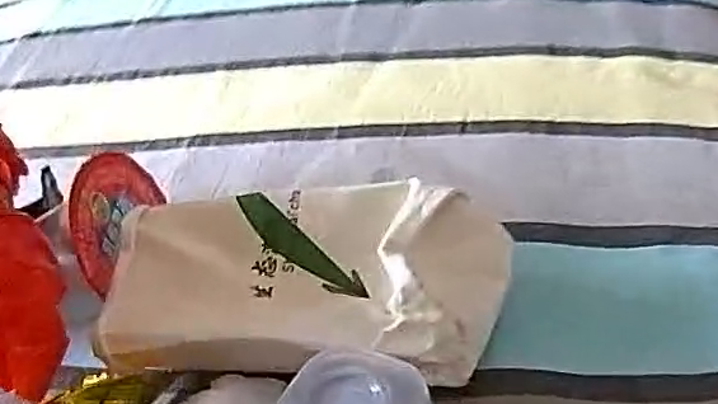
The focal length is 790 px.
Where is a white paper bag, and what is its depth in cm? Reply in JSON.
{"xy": [378, 266], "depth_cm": 17.5}
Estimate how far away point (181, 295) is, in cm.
17.6
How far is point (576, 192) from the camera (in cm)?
22.7
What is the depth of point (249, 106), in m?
0.28
